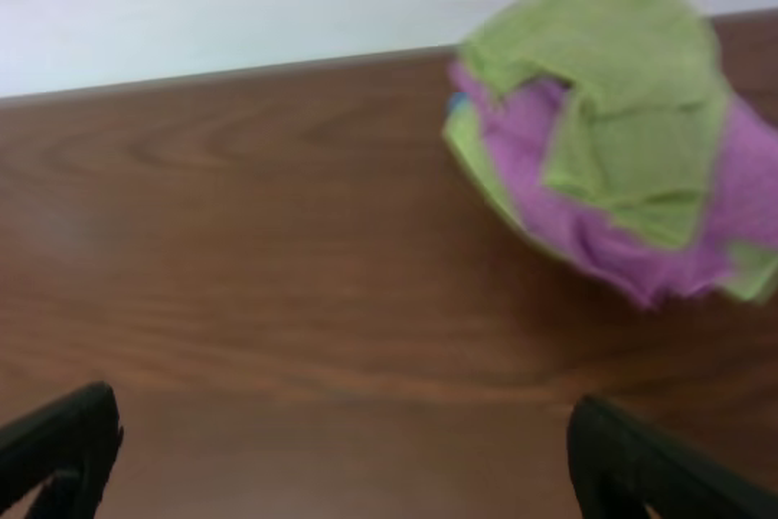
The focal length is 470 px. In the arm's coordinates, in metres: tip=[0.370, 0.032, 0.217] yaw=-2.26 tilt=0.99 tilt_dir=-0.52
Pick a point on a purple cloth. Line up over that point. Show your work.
Purple cloth: pixel (757, 208)
Where the gripper would land: (434, 500)
Gap right in the picture ≈ 0.201 m
Gap up in the picture ≈ 0.145 m
Picture right, in the arm's axes = (cos(yaw), sin(yaw)) = (cos(-2.26), sin(-2.26)) = (-0.636, -0.772)
Picture up, in the arm's axes = (-sin(yaw), cos(yaw)) = (0.772, -0.636)
Move = gap right · picture right + gap up · picture up = 0.201 · (-0.636, -0.772) + 0.145 · (0.772, -0.636) = (-0.016, -0.247) m
Target = tip + move = (0.370, 0.032) + (-0.016, -0.247) = (0.354, -0.215) m
Distance to move = √((-0.016)² + (-0.247)²) = 0.248 m
Lined up before moving (within 0.02 m)? 0.248 ≥ 0.02, so no
